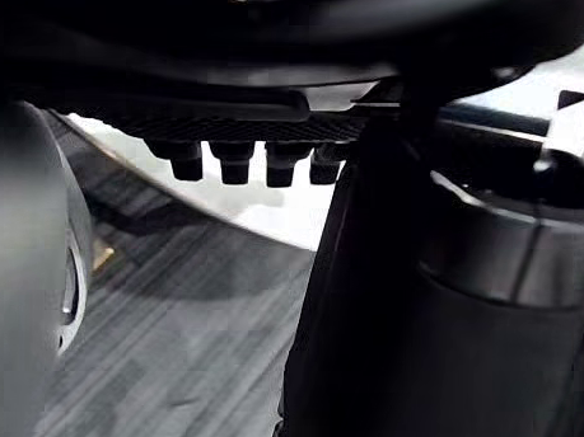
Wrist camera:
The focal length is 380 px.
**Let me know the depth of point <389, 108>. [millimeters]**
Roughly 64 mm from the viewpoint.

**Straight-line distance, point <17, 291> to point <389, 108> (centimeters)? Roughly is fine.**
About 12 cm apart.

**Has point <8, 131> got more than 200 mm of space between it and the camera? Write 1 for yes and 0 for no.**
0

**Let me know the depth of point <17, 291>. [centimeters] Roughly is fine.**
The camera is 11 cm from point <17, 291>.

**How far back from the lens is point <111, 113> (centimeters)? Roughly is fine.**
I'd estimate 7 cm.

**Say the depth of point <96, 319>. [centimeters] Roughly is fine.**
Point <96, 319> sits about 63 cm away.

